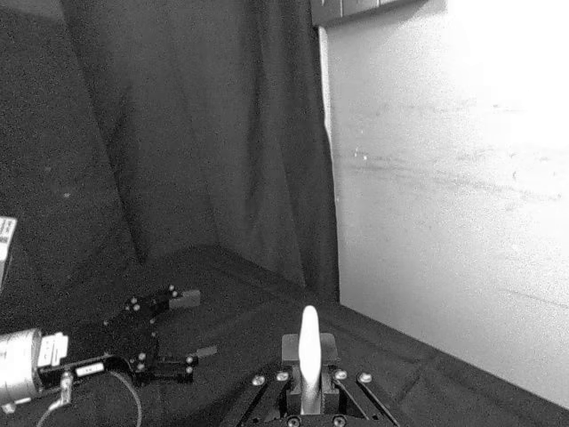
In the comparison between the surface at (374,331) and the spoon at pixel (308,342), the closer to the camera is the spoon at pixel (308,342).
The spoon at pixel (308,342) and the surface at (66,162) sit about 0.680m from each other.
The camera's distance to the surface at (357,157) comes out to 0.831m.
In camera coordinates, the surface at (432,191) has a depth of 0.716m.
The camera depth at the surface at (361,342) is 0.472m.
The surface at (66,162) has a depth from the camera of 0.655m.
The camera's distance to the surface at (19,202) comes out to 0.628m.
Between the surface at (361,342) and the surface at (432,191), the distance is 0.384m.
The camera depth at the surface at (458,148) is 0.654m.
